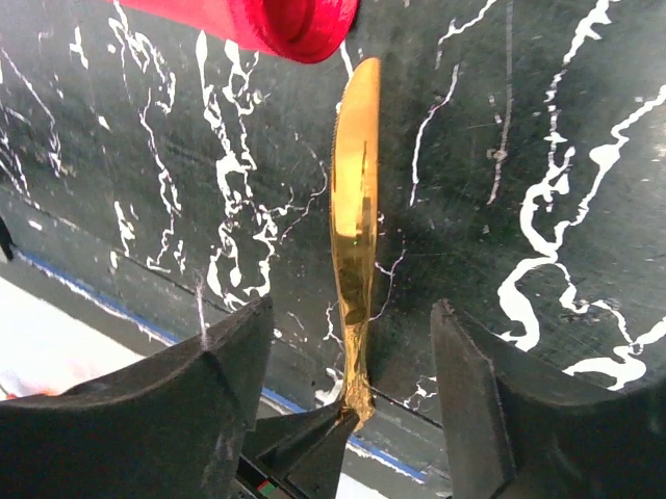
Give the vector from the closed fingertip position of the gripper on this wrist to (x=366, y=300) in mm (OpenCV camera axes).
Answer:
(10, 4, 56)

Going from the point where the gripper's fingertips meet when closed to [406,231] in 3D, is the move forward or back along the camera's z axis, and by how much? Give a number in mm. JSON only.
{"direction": "forward", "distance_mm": 30}

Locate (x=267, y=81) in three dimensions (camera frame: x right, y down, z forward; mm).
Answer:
(-24, -62, 169)

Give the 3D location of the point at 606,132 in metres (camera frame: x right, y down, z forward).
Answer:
(0.079, -0.034, 0.123)

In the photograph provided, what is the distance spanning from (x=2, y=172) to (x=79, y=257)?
0.070m

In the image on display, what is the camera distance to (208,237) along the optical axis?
0.801ft

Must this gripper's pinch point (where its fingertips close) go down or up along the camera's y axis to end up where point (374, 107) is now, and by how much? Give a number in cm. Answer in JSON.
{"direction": "up", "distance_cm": 6.6}

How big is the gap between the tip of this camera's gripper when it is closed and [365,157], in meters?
0.051

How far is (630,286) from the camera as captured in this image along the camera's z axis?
0.146 m

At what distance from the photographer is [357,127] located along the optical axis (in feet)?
0.490

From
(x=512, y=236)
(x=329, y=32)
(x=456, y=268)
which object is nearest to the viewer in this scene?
(x=329, y=32)

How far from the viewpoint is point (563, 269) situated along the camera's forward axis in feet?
0.508

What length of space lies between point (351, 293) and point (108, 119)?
0.144 metres

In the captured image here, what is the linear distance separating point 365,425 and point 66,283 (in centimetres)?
25.6

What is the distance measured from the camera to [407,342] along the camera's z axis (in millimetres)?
219

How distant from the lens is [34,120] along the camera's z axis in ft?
0.836

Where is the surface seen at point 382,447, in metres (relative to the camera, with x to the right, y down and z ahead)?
(0.034, 0.133, 0.299)

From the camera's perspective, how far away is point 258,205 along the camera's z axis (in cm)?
21.1

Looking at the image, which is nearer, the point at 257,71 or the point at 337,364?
the point at 257,71

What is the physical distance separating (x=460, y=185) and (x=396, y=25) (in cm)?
5.6

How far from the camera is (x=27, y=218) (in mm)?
336

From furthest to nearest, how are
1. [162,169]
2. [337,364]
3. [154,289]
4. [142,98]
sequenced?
1. [154,289]
2. [337,364]
3. [162,169]
4. [142,98]

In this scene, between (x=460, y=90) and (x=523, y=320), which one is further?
(x=523, y=320)

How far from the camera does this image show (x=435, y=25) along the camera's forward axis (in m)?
0.129

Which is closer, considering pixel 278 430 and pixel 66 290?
pixel 278 430

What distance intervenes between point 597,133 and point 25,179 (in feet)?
1.056

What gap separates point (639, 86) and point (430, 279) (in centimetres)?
10.2
